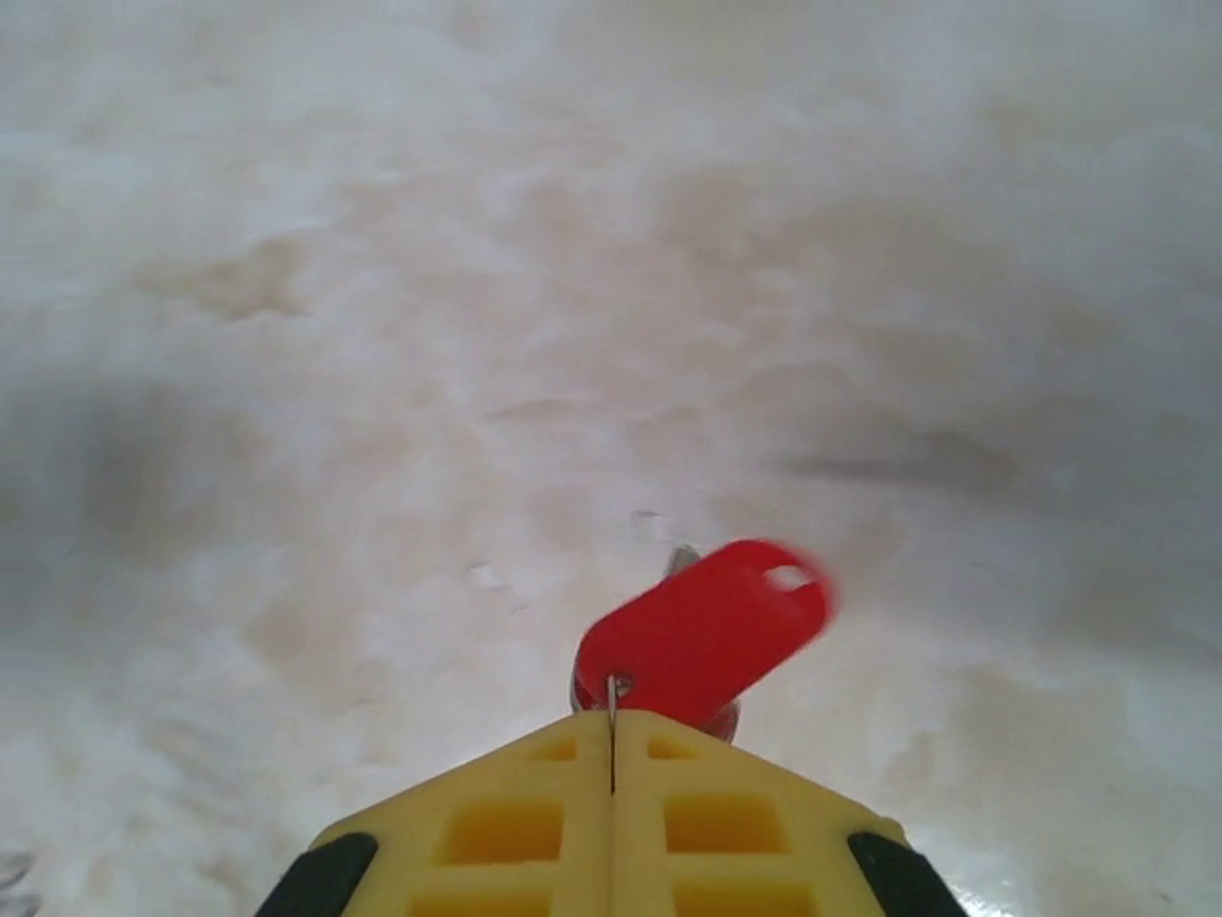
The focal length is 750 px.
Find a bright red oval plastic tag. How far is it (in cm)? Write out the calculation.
Pixel: (690, 644)
Opposite edges: (669, 579), (740, 692)
Size in the image = sqrt((740 - 669)^2 + (692 - 579)^2) = 133 px
Real size: about 2.0 cm
Distance from the camera = focal length * real size / size in the image = 750 * 2.0 / 133 = 11.3 cm
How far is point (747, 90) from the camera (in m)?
0.18
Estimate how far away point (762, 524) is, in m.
0.17
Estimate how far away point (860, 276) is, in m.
0.17
